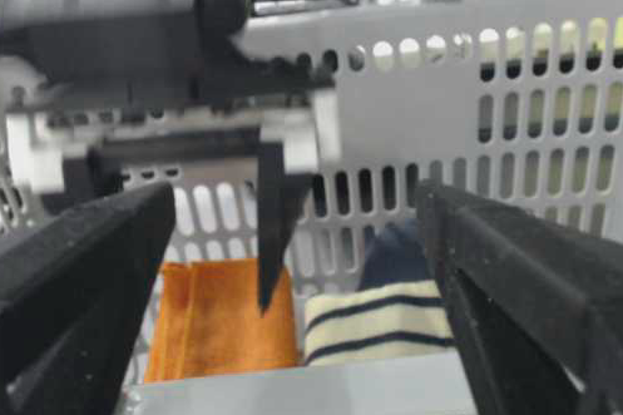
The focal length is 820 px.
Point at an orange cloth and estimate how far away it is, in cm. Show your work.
Pixel: (211, 332)
Opposite edges: (157, 323), (292, 311)
Size in the image = sqrt((292 - 157)^2 + (323 - 311)^2) = 136 px
Actual size: about 6.5 cm
Depth = focal length * actual size / size in the image = 820 * 6.5 / 136 = 39.2 cm
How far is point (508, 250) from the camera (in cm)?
10.7
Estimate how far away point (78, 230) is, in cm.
11.5
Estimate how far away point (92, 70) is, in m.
0.286
